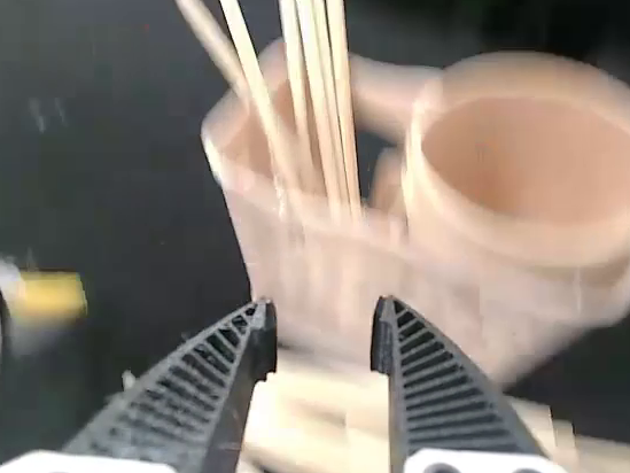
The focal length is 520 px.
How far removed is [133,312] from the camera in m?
0.304

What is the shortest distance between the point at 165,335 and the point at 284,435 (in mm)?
86

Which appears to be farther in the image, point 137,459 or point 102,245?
point 102,245

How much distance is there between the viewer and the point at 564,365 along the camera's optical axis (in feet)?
0.945

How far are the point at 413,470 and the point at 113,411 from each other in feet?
0.166

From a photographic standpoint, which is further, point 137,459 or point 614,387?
point 614,387

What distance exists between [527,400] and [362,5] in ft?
1.006

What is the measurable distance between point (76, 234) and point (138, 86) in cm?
12.1

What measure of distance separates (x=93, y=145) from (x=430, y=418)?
0.331m

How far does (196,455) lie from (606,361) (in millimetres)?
273

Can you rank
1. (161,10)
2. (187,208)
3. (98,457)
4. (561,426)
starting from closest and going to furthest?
1. (98,457)
2. (561,426)
3. (187,208)
4. (161,10)

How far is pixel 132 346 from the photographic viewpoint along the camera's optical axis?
0.972 feet

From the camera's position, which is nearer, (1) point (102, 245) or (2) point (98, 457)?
(2) point (98, 457)

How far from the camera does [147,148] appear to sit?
35.2cm

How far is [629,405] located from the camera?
278 mm

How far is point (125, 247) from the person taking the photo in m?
0.322

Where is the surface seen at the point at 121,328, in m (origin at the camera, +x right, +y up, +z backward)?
(-0.111, -0.053, -0.301)

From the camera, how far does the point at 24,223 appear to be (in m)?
0.332

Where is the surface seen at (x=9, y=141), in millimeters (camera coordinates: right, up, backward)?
(-212, 66, -359)

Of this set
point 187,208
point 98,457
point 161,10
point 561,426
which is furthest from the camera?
point 161,10

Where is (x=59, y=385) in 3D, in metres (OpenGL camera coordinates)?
(-0.141, -0.082, -0.289)

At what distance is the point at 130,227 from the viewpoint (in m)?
0.328

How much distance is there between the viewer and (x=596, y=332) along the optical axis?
295mm
